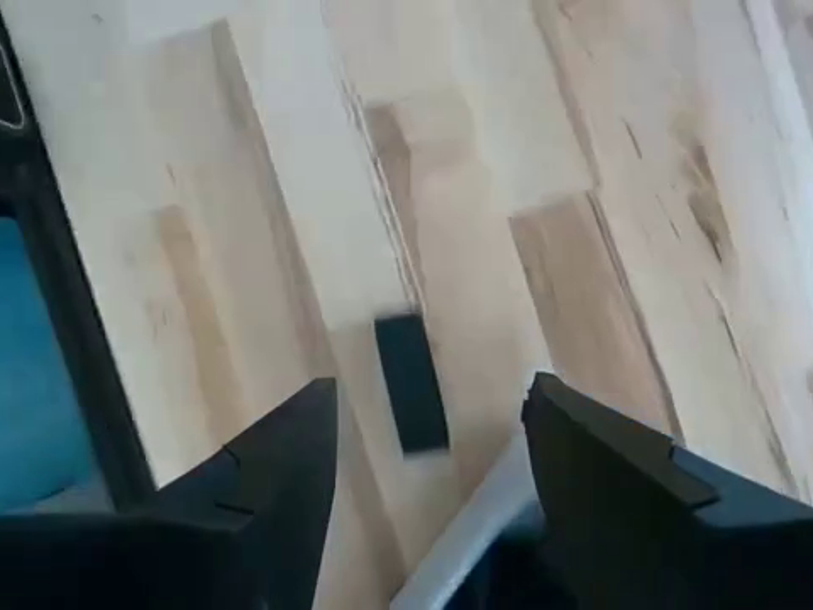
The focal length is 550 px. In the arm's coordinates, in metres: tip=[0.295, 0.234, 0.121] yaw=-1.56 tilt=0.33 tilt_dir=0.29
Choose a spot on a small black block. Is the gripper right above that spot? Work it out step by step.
Small black block: pixel (410, 383)
Where the gripper would land: (438, 336)
Error right in the image ~ -0.011 m
Error up in the image ~ -0.018 m
Image right, in the arm's axes = (cos(yaw), sin(yaw)) = (cos(-1.56), sin(-1.56)) = (0.011, -1.000)
Image up, in the arm's axes = (-sin(yaw), cos(yaw)) = (1.000, 0.011)
Move = error right * image right + error up * image up = -0.011 * (0.011, -1.000) + (-0.018) * (1.000, 0.011) = (-0.018, 0.011) m
New position = tip + move = (0.295, 0.234) + (-0.018, 0.011) = (0.277, 0.245) m
Length of the move = sqrt((-0.018)**2 + 0.011**2) = 0.021 m
Lined up (within 0.02 m)? 0.021 >= 0.02, so no
